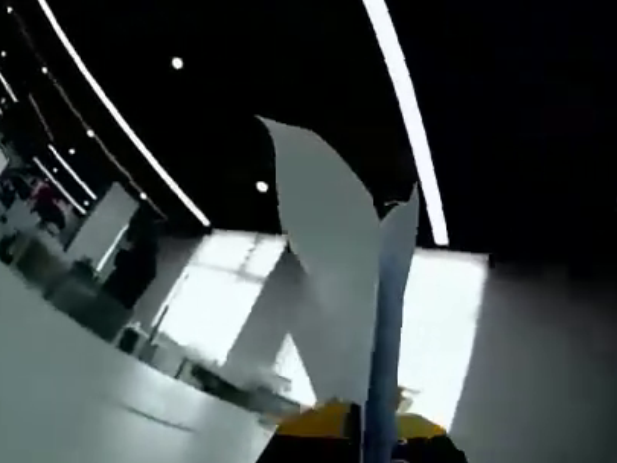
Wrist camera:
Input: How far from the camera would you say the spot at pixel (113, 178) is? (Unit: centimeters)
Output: About 526.4 cm.
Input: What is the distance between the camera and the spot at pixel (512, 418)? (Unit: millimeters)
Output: Roughly 1661 mm from the viewpoint.
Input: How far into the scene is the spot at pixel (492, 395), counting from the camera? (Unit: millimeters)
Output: The spot at pixel (492, 395) sits about 1857 mm away.
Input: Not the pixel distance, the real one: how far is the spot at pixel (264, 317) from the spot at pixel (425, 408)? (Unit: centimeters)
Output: Estimated: 195.7 cm.
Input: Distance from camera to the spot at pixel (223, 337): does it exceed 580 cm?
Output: No.
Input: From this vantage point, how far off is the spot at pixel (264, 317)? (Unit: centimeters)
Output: It's 340.1 cm away.
